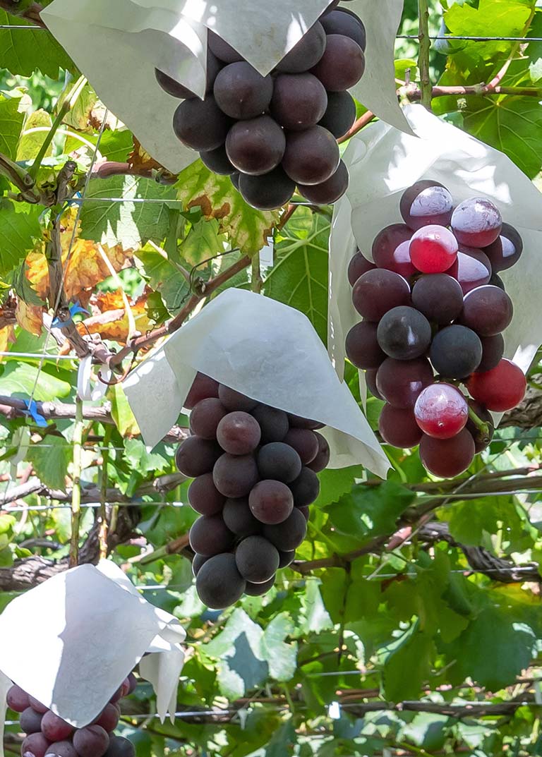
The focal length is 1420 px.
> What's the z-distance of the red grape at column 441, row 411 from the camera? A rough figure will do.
around 69 centimetres
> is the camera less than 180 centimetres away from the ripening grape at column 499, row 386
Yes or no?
yes
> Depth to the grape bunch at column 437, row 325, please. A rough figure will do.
around 72 centimetres
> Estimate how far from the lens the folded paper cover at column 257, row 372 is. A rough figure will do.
around 74 centimetres
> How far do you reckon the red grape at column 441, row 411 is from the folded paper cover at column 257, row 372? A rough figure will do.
around 11 centimetres
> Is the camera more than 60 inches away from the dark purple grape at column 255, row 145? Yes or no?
no
